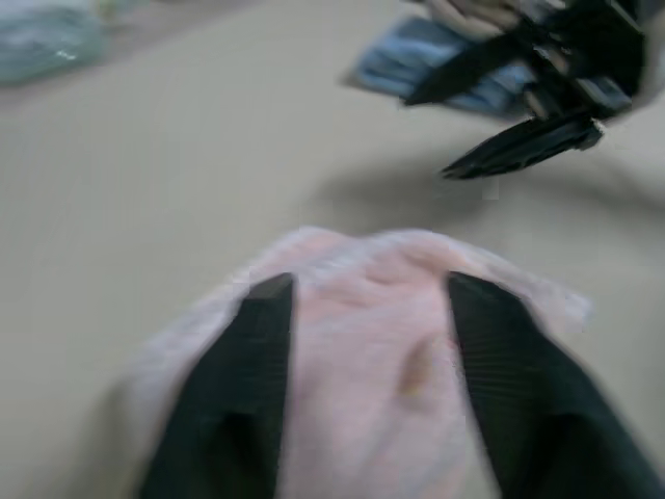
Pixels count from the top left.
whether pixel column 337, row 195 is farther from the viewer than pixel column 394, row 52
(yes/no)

no

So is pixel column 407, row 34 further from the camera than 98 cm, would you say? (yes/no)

no

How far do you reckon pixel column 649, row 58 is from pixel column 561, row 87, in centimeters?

approx. 4.0 cm

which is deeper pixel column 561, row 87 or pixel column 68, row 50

pixel column 68, row 50

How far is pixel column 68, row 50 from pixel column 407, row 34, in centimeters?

approx. 37.0 cm

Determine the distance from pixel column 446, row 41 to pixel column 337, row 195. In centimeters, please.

approx. 21.6 cm

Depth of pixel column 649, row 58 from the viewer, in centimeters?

approx. 19.4 cm

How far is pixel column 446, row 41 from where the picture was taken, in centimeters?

approx. 38.3 cm

